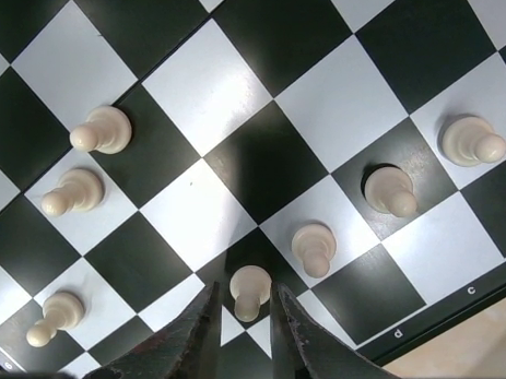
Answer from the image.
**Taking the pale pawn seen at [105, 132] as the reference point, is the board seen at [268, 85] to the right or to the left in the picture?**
right

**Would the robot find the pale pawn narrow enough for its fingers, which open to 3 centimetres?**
yes

